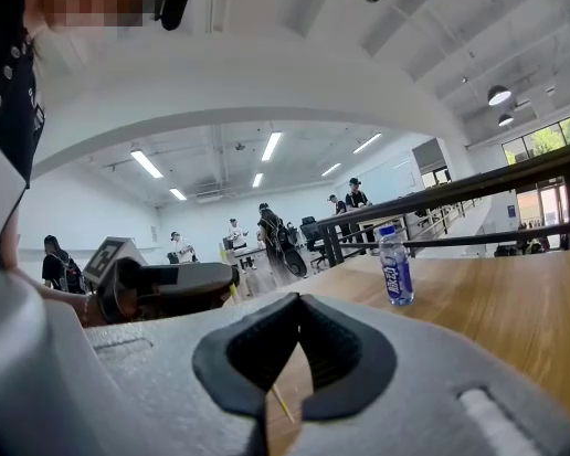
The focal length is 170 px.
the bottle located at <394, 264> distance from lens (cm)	36
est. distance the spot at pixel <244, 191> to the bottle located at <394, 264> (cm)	535
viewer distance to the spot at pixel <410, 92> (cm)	224
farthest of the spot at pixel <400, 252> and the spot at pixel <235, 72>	spot at pixel <235, 72>
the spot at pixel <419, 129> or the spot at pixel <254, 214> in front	spot at pixel <419, 129>
